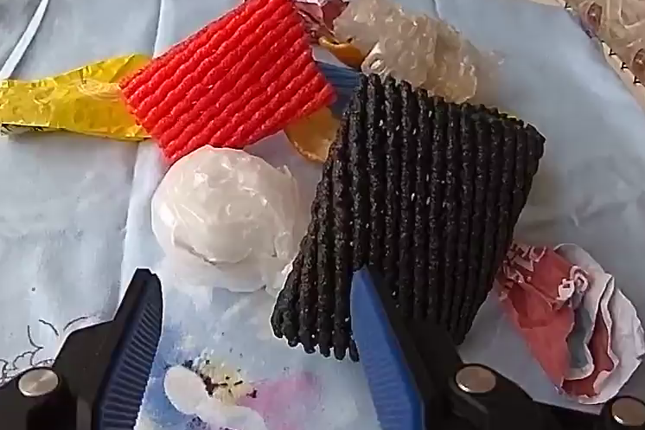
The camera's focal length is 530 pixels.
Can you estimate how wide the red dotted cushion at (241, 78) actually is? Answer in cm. 5.8 cm
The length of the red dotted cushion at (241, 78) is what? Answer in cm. 8.7 cm
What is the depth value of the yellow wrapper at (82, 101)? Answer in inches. 10.2 in
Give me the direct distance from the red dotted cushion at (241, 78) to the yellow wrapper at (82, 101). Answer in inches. 3.3 in
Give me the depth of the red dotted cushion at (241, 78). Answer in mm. 246 mm
